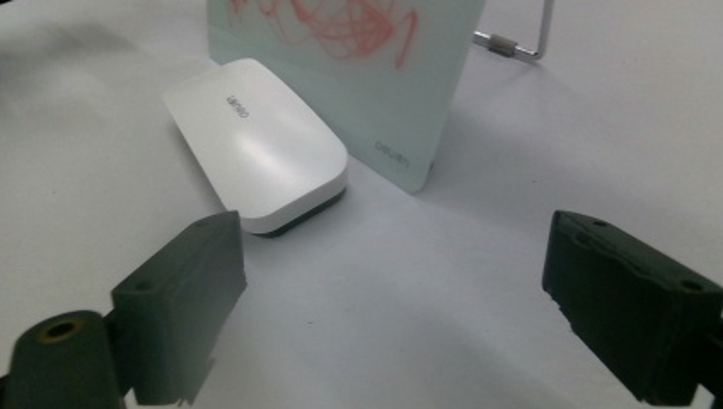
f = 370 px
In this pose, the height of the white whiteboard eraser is 31 millimetres.
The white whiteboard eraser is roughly 60 millimetres across.
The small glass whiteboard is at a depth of 170 millimetres.
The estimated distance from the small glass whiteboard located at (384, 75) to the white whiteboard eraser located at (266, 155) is 65 millimetres.
